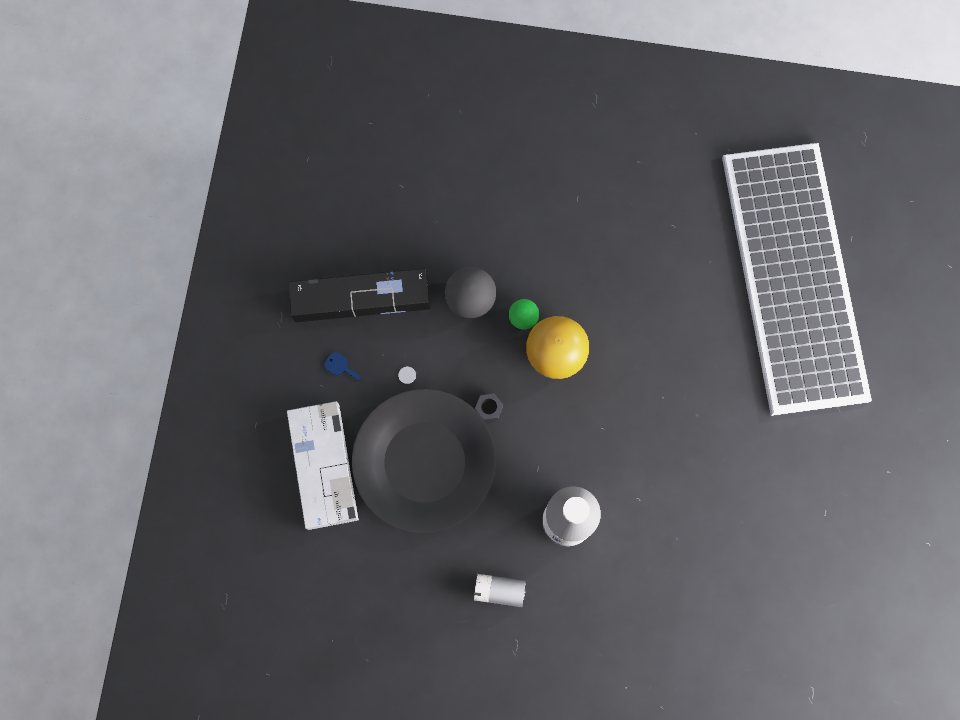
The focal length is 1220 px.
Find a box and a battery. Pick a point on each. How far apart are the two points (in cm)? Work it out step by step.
Box: at (322, 465), depth ≈ 154.3 cm
Battery: at (499, 590), depth ≈ 150.7 cm
Difference across the image ≈ 27.0 cm
Depth difference = 154.3 − 150.7 = 3.6 cm
Distance = √(difference across the image² + depth difference²) = √(27.0² + 3.6²) = 27.2 cm
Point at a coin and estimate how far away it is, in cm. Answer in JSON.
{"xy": [407, 375], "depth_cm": 159.6}
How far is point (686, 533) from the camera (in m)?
1.554
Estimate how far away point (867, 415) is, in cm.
158.5
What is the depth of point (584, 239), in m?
1.636
